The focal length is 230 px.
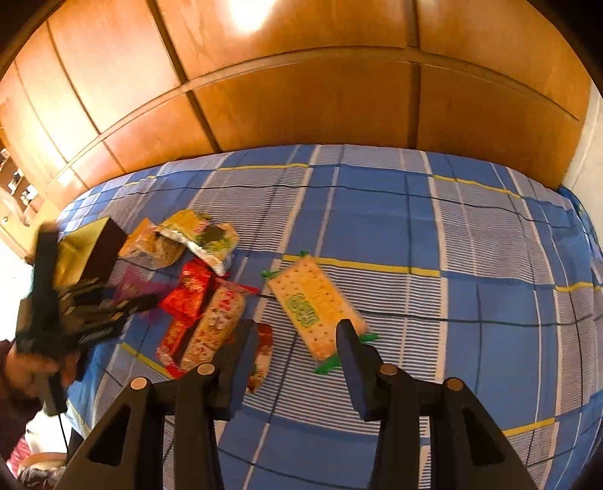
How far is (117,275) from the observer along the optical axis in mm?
278

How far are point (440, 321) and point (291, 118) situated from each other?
0.365 meters

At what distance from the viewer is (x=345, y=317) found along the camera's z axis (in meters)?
0.177

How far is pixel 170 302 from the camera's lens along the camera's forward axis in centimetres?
21.6

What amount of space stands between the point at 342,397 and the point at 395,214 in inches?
7.63

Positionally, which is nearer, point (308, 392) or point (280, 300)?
point (308, 392)

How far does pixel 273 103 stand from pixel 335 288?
32.2 centimetres

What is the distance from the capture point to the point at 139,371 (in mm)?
194

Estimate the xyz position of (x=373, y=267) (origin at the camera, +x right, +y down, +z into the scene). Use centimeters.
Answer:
(7.3, 0.4, 21.2)

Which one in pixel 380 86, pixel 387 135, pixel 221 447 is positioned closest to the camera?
pixel 221 447

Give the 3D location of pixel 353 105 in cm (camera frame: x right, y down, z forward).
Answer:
(8.8, -24.4, 29.2)

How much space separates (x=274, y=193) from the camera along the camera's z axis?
29.4cm

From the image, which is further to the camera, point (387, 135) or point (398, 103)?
point (387, 135)

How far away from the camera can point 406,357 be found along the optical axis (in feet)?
0.531

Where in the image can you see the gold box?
(87, 245)

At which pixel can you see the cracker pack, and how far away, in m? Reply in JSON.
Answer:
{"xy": [312, 301], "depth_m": 0.190}

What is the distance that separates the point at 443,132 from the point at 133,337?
53.2 cm

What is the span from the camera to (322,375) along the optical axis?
6.69 inches

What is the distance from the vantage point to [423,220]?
0.226m
